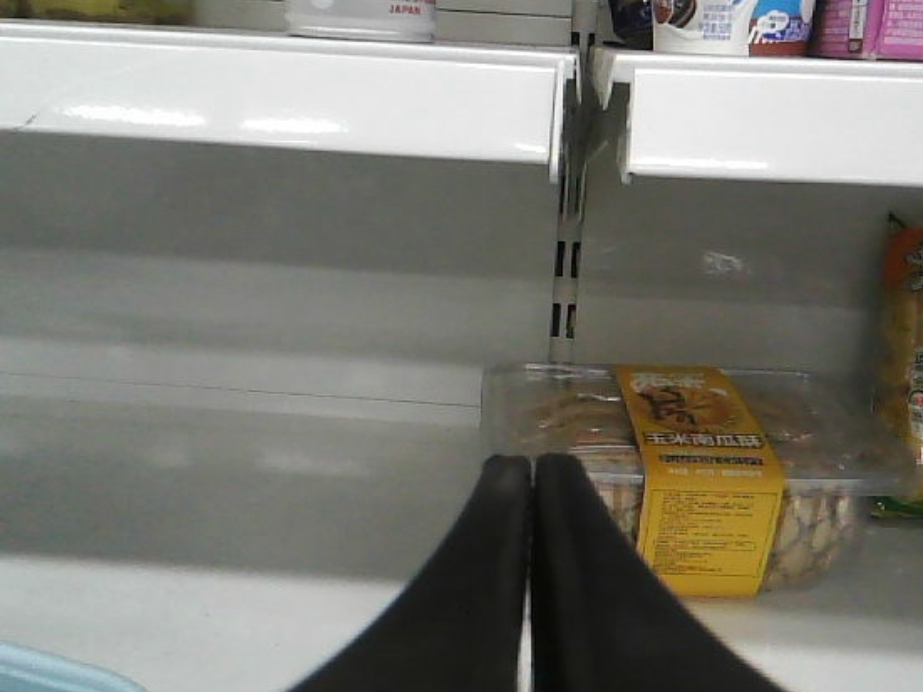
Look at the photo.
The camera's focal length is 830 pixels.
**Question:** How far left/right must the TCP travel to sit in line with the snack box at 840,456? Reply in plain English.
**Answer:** For the snack box at 840,456: 173 millimeters right.

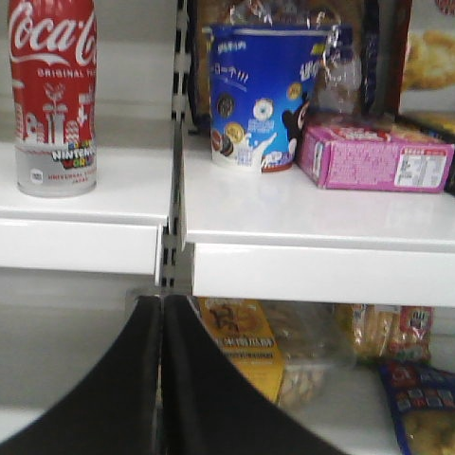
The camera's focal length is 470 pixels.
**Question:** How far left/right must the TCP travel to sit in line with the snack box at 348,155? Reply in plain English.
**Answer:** For the snack box at 348,155: 127 millimeters right.

